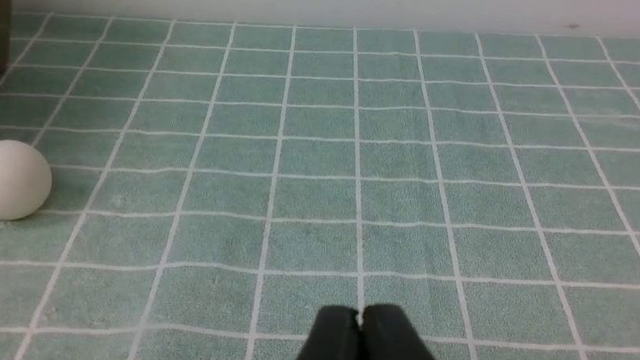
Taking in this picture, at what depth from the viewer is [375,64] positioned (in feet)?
1.762

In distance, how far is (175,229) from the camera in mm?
377

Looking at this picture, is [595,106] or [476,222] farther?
[595,106]

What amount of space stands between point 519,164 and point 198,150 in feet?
0.638

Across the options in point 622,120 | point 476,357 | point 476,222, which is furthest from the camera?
point 622,120

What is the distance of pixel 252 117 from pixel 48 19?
22.6cm

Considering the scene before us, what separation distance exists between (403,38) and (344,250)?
26.4cm

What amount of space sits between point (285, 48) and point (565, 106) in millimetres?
212

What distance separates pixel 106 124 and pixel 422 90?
21.3 cm

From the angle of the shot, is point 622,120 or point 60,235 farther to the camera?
point 622,120

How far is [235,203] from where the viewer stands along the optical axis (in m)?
0.395

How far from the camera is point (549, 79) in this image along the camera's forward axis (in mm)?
521

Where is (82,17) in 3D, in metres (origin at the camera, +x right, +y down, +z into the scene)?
(-0.192, -0.132, 0.590)

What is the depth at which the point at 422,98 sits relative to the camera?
1.628 ft

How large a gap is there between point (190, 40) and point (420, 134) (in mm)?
213

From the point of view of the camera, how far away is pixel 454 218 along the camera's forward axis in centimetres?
38.8

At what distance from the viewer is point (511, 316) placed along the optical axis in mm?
330

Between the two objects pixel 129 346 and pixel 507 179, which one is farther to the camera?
pixel 507 179

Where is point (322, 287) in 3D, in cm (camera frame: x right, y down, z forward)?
(0.1, 5.1, 34.4)

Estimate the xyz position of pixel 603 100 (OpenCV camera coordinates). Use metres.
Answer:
(0.198, -0.055, 0.499)

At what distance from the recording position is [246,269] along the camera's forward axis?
0.353 meters

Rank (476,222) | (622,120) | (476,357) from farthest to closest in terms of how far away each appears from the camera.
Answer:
(622,120) > (476,222) > (476,357)

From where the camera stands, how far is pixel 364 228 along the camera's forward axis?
0.380 meters
